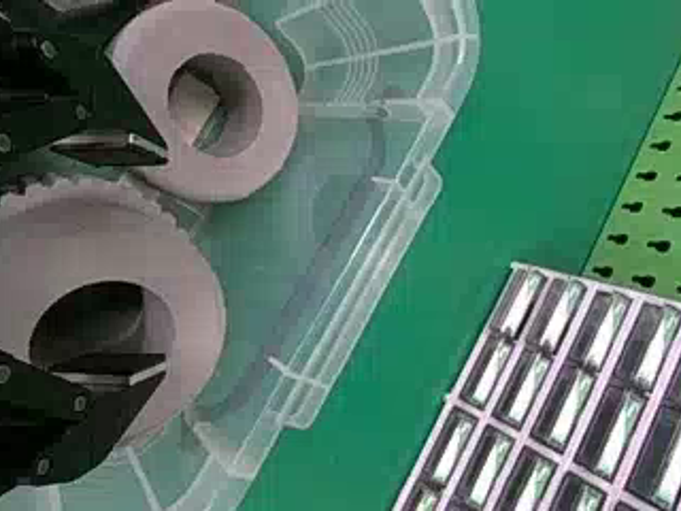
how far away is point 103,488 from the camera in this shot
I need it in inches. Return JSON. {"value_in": 7.3}
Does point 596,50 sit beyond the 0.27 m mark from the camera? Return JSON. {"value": true}
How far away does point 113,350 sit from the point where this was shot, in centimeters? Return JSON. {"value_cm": 23.1}
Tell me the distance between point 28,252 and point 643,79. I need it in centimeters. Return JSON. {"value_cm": 71.6}
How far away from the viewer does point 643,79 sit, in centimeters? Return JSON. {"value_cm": 59.9}
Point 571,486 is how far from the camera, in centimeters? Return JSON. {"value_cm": 36.5}
